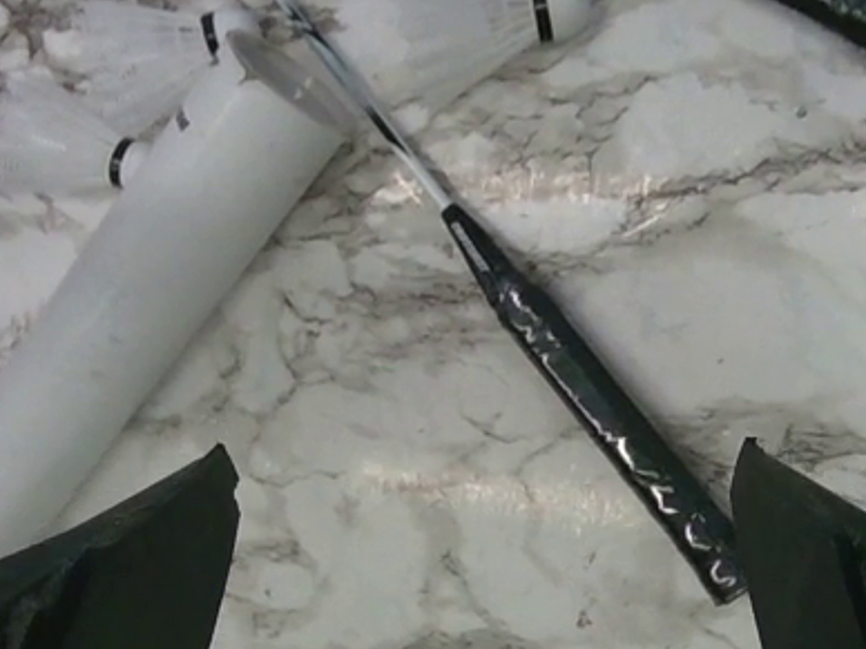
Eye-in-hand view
A robot computes the horizontal offset from the white shuttlecock near x=52, y=148 to the white tube near x=226, y=170 in image pixels, with x increasing rightward. Is that offset positive or negative?
Positive.
If a wiper moved leftward across the whole photo, which would it pass later, the white shuttlecock near x=52, y=148 or the white tube near x=226, y=170?
The white shuttlecock.
